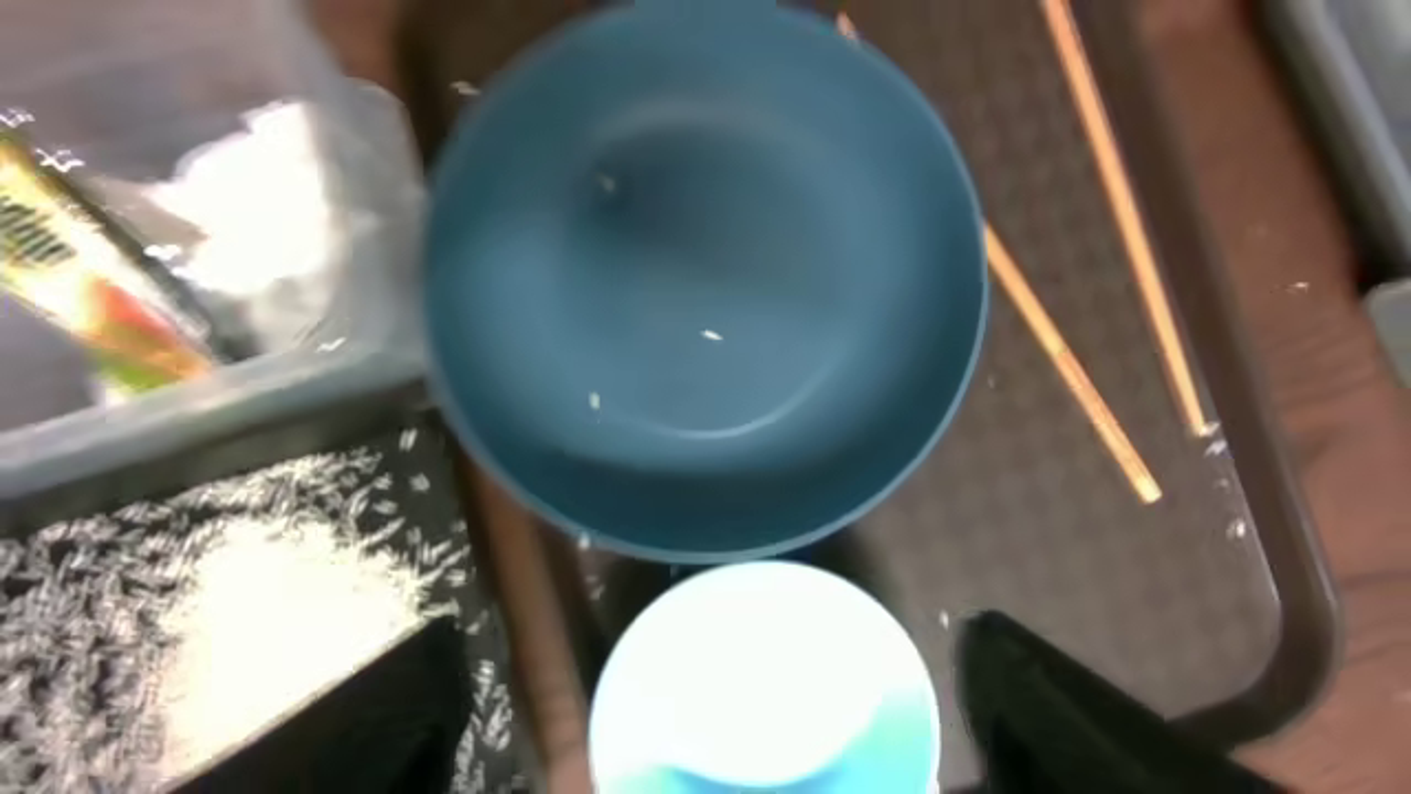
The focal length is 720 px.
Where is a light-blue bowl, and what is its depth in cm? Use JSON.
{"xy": [759, 689], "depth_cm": 28.1}
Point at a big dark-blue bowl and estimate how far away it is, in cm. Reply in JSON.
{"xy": [706, 287], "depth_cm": 29.5}
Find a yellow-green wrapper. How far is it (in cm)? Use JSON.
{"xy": [91, 279], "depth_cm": 24.2}
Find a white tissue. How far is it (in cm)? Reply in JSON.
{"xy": [252, 179], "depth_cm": 26.4}
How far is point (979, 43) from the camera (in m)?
0.303
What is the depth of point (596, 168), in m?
0.290
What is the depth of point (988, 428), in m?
0.293
